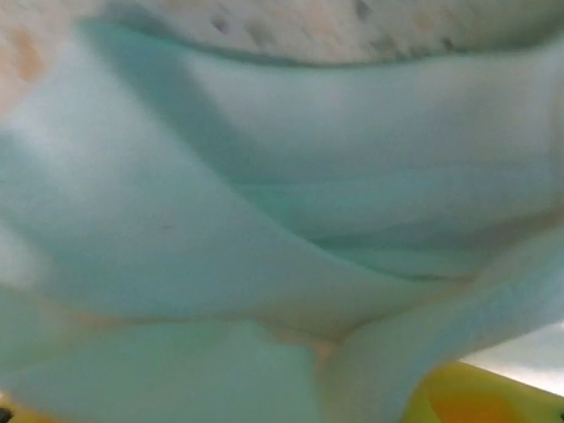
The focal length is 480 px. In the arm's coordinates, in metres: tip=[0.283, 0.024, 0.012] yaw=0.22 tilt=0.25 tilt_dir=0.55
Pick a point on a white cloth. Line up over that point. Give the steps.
White cloth: at (186, 215)
Where the gripper would land: (282, 361)
Gap right in the image ≈ -0.016 m
Gap up in the image ≈ 0.031 m
Image right, in the arm's axes = (cos(yaw), sin(yaw)) = (cos(0.22), sin(0.22)) = (0.976, 0.218)
Image up, in the arm's axes = (-sin(yaw), cos(yaw)) = (-0.218, 0.976)
Move = gap right × image right + gap up × image up = -0.016 × (0.976, 0.218) + 0.031 × (-0.218, 0.976) = (-0.022, 0.027) m
Goal = tip + move = (0.283, 0.024) + (-0.022, 0.027) = (0.261, 0.051) m
Length of the move = √((-0.022)² + 0.027²) = 0.035 m
Lined up to begin with (within 0.02 m)? 0.035 ≥ 0.02, so no
